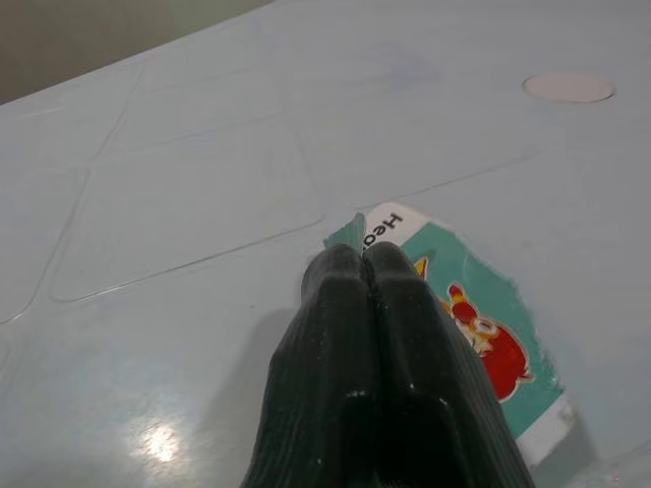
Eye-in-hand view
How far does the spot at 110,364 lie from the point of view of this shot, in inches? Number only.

4.8

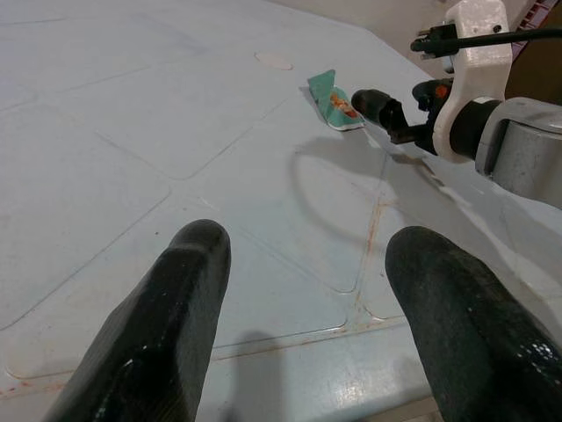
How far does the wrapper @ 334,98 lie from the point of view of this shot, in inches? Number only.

14.8

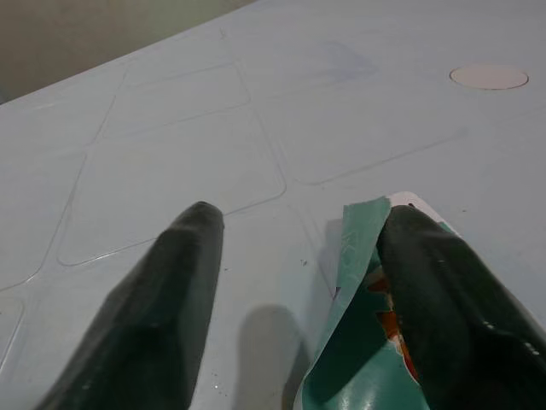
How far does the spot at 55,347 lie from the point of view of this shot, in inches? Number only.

4.7

